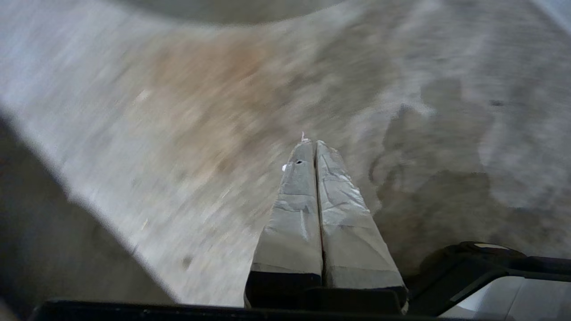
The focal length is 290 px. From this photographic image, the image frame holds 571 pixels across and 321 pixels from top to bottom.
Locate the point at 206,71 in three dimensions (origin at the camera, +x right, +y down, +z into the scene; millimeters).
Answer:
(-156, -185, 569)

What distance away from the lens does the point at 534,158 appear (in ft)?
1.80

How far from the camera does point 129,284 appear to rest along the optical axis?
0.58m

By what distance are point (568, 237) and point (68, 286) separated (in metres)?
1.00

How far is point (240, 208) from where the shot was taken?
572 mm

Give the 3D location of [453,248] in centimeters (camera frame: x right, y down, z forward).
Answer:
(32.3, 16.1, 54.9)

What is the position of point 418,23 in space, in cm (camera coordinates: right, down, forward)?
(25.6, -27.2, 55.3)

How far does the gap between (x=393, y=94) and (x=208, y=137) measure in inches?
14.61

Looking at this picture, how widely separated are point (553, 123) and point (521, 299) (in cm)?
37.8

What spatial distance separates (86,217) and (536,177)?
35.19 inches

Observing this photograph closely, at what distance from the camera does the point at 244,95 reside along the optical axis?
0.57 metres

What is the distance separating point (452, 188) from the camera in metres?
0.56

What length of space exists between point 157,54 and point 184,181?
25.9 centimetres

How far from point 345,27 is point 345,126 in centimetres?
19.2

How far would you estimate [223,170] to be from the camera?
571 mm

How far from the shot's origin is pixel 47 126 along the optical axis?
1.921 ft

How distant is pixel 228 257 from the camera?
0.57 metres

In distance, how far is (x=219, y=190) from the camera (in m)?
0.57
